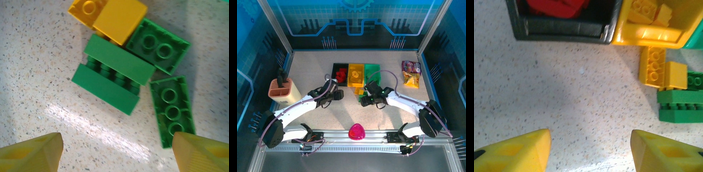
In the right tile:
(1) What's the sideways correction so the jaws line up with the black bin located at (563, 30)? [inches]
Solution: left 1.3 inches
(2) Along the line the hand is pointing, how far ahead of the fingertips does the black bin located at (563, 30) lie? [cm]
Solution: 11.2 centimeters
